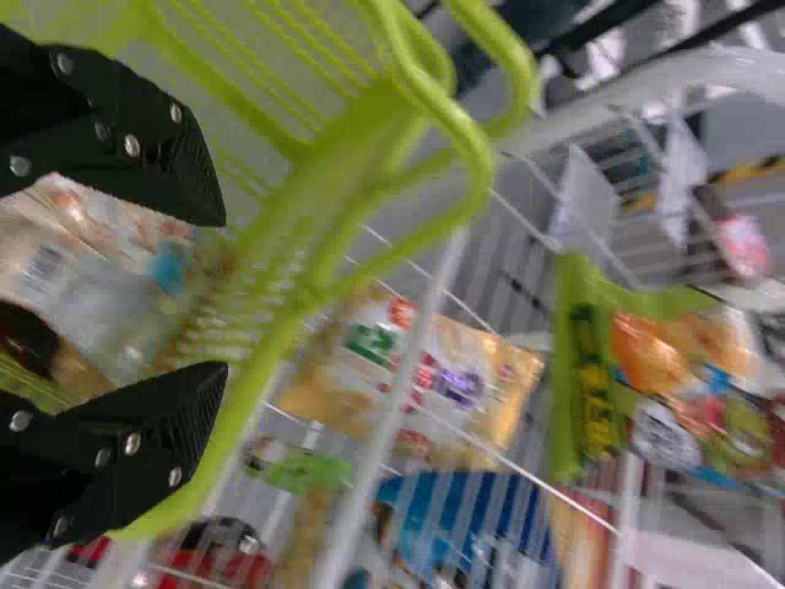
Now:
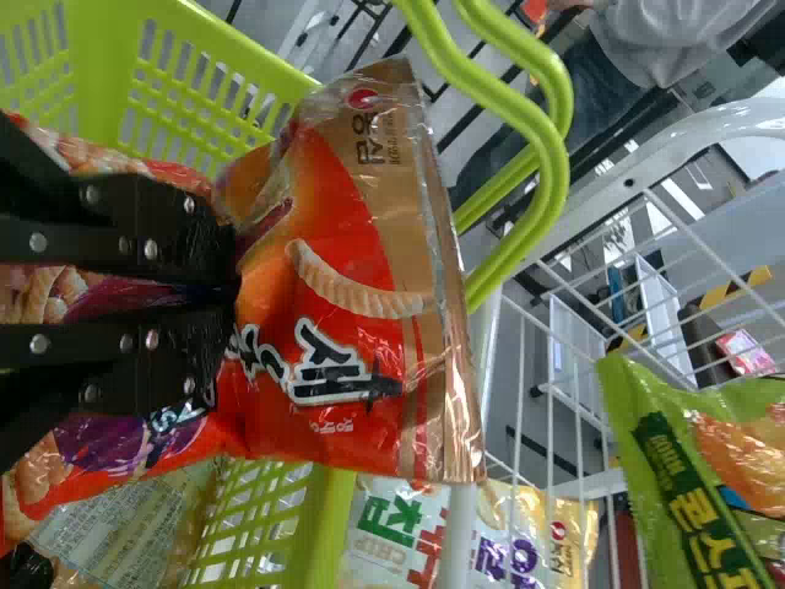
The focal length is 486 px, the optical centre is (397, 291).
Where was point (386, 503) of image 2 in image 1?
[369, 331]
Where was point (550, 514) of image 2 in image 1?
[502, 358]
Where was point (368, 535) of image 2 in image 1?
[352, 353]
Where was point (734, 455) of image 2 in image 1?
[632, 346]
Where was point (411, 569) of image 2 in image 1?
[381, 382]
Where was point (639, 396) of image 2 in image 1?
[580, 287]
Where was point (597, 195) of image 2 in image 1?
[581, 113]
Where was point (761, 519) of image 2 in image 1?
[631, 391]
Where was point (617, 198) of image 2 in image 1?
[598, 118]
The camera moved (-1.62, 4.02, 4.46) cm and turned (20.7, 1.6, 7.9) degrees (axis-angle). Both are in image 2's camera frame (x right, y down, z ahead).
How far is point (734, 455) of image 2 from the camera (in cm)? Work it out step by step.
In image 1: (632, 346)
Lens distortion: small
With the camera's turn undone = (632, 346) rotated by (-20.7, -1.6, -7.9) degrees = (657, 500)
Shift in x = 657 - 734 = -77 px
Pixels from centre = 657 - 397 = 260 px
Depth = (focal length * move right - pixels from centre * move ahead) / shift = (486 * (-1.62) - 260 * 4.46) / (-77) = (-787.32 - 1159.6) / (-77) = -1946.92 / (-77) = 25.3 cm
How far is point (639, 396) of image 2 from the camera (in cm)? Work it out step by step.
In image 1: (580, 287)
Lens distortion: small
With the camera's turn undone = (580, 287) rotated by (-20.7, -1.6, -7.9) degrees = (584, 442)
Shift in x = 584 - 639 = -55 px
Pixels from centre = 584 - 397 = 187 px
Depth = (focal length * move right - pixels from centre * move ahead) / shift = (486 * (-1.62) - 187 * 4.46) / (-55) = (-787.32 - 834.02) / (-55) = -1621.34 / (-55) = 29.5 cm
